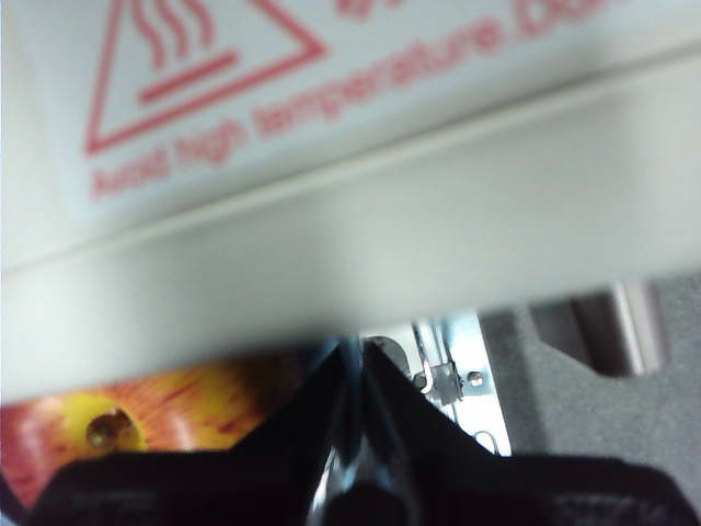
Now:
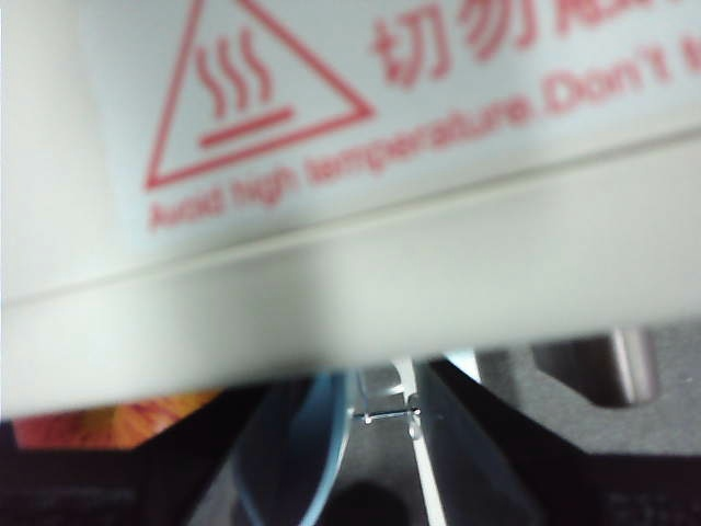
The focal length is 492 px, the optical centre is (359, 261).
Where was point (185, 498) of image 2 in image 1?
on the gripper
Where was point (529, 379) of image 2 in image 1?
[539, 354]
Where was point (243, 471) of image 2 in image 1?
on the gripper
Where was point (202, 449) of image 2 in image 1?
on the gripper
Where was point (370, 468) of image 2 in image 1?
hidden
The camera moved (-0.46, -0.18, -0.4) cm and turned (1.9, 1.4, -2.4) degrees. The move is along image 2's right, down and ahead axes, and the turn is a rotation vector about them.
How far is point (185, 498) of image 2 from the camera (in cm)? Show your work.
Match in image 1: it moves with the camera, so can't triangulate
Depth by eye ≈ 6.4 cm
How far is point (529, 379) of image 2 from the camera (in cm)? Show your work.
Match in image 1: (539, 354)
Lens distortion: small
Corrected for the turn = (539, 354) rotated by (-1.9, -1.4, 2.4) degrees = (522, 377)
Parallax in x = 522 - 529 = -7 px, too small to triangulate
Depth by eye ≈ 23.2 cm
